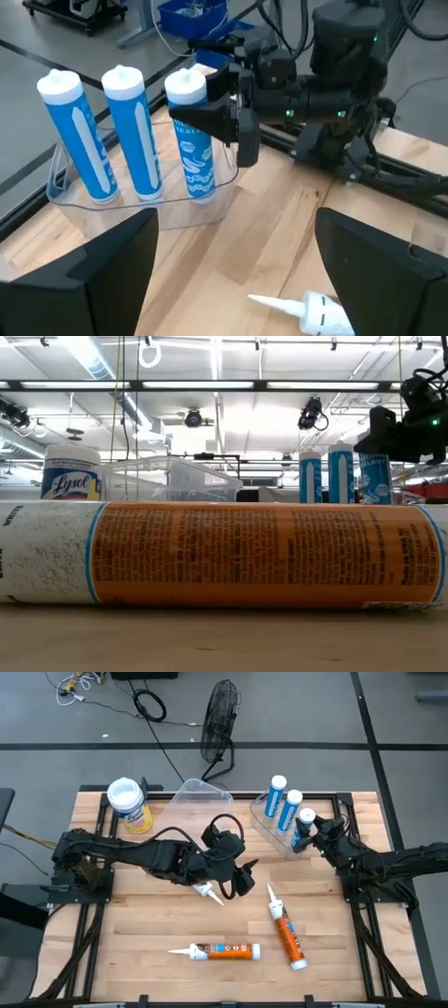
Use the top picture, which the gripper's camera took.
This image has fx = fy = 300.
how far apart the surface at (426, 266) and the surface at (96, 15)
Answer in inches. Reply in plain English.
The estimated distance from the surface at (96, 15) to the surface at (426, 266) is 123.2 inches.
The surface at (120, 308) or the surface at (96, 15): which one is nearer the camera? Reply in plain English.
Between the surface at (120, 308) and the surface at (96, 15), the one closer to the camera is the surface at (120, 308).
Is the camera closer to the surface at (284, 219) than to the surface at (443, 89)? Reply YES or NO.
YES
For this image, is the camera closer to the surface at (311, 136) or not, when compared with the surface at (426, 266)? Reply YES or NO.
NO
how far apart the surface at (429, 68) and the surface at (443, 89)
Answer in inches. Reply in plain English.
The estimated distance from the surface at (443, 89) to the surface at (429, 68) is 11.0 inches.
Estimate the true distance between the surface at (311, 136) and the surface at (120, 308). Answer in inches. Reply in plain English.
A straight line from the surface at (311, 136) to the surface at (120, 308) would be 21.9 inches long.
